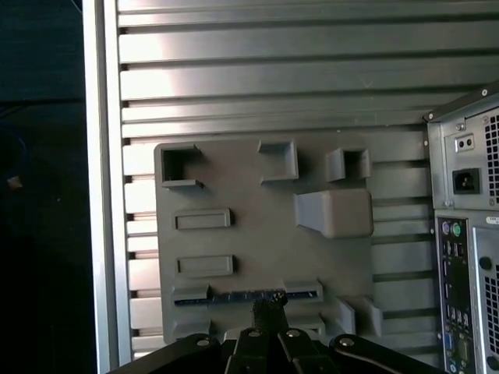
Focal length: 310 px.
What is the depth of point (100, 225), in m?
0.32
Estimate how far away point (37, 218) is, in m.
1.12
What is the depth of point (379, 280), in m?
0.33
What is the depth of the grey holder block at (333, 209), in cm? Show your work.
True span ≈ 2.8 cm
Edge pixels: (332, 190), (335, 238)
Span in the image = √((335 − 332)² + (238 − 190)²) = 48 px
Distance from the camera = focal length × true span / span in the image = 310 × 2.8 / 48 = 18.1 cm
